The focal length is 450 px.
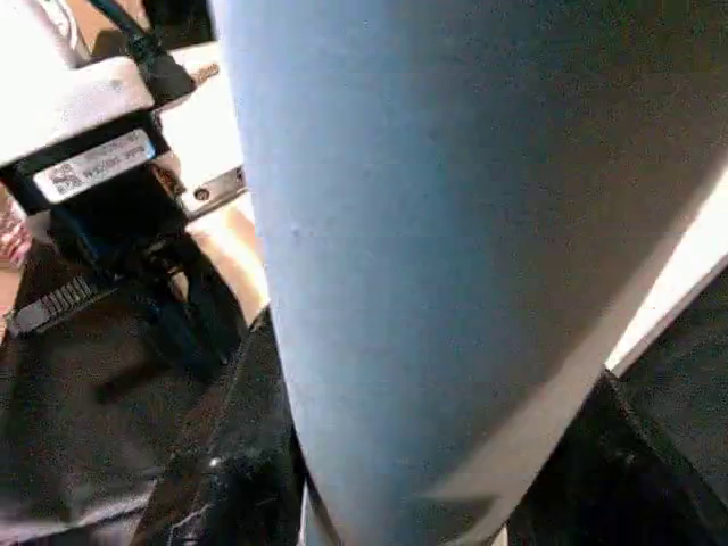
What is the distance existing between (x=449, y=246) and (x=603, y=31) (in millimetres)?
21

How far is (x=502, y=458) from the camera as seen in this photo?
6.8cm

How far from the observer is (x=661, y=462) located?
0.063 m

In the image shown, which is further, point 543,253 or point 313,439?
point 313,439

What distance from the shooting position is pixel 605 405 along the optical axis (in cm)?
7.2

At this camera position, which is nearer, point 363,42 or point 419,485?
point 363,42

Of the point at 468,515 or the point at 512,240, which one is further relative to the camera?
the point at 468,515

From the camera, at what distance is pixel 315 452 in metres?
0.073

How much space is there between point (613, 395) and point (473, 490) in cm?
2.8

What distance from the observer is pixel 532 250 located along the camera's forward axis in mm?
45

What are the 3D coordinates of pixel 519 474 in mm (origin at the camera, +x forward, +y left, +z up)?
(74, -25, -33)

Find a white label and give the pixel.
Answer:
(96, 171)

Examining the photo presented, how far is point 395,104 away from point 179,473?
0.181ft

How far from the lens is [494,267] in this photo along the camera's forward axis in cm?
4.6

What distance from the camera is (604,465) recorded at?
0.218ft

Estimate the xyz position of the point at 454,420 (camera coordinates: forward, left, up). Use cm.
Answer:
(6.1, -1.2, -1.9)

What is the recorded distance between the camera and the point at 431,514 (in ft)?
0.244
